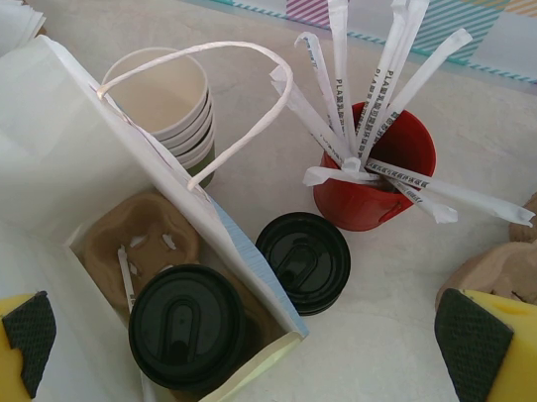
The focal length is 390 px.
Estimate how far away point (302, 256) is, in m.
0.377
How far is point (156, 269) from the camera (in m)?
0.421
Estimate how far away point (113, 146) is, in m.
0.325
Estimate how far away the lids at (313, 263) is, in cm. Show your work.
Actual span ≈ 8.9 cm
Endpoints: (283, 215), (336, 299)
Apparent span = √((336 - 283)² + (299 - 215)²) = 99 px
Depth = focal length × actual span / apparent span = 390 × 8.9 / 99 = 35.1 cm
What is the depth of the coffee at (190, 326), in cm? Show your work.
Actual span ≈ 8.8 cm
Endpoints: (144, 374), (232, 285)
Apparent span = √((232 - 144)² + (374 - 285)²) = 125 px
Depth = focal length × actual span / apparent span = 390 × 8.8 / 125 = 27.5 cm
